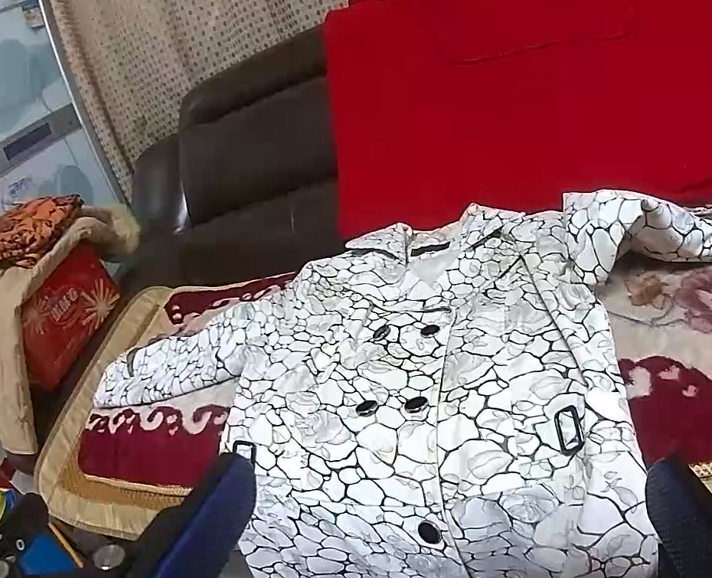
Is it the surface at (298,189) or the surface at (523,414) that's farther from the camera?
[A] the surface at (523,414)
[B] the surface at (298,189)

B

Depth of the surface at (338,66) from the viewer?
[A] 37.6 inches
[B] 18.5 inches
[C] 4.5 inches
[D] 9.1 inches

A

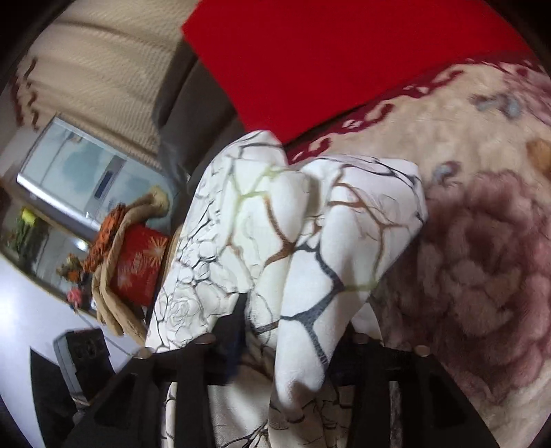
Is it the surface at (422,163) or the surface at (376,256) that's farther from the camera?
[A] the surface at (422,163)
[B] the surface at (376,256)

A

Depth of the surface at (322,148) from the viewer?
[A] 11.6 inches
[B] 21.4 inches
[C] 6.3 inches
[D] 39.4 inches

A

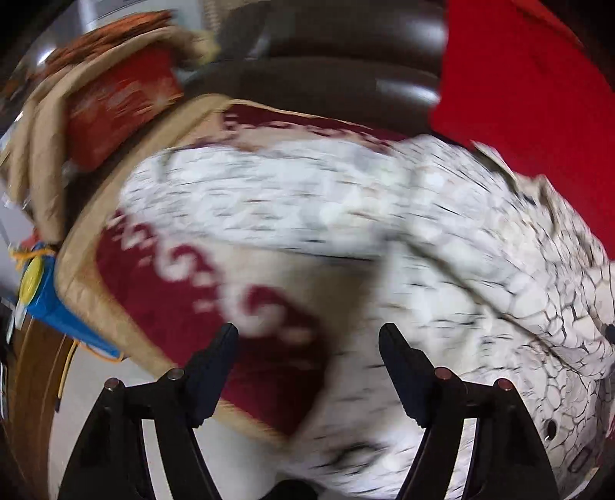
Is it the surface at (110,206) or the surface at (414,182) that's farther from the camera?
[A] the surface at (110,206)
[B] the surface at (414,182)

A

Depth of the surface at (401,166) from the viewer?
[A] 8.5 inches
[B] 5.7 inches

A

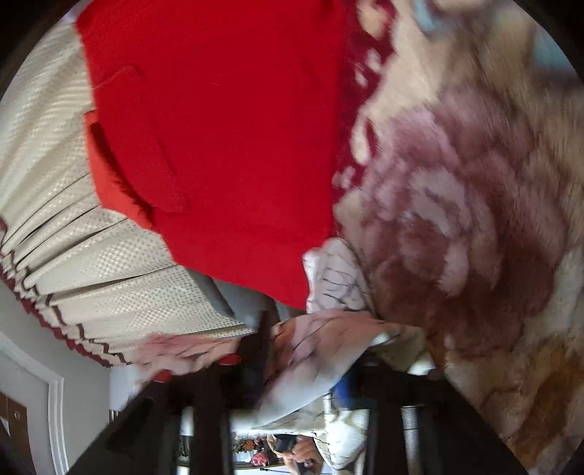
Is it the surface at (120,244) or the surface at (243,227) that's farther from the camera?
[A] the surface at (120,244)
[B] the surface at (243,227)

A

Depth of the surface at (244,184) from the viewer?
[A] 55.8 inches
[B] 29.9 inches
[C] 8.6 inches
[D] 16.0 inches

D

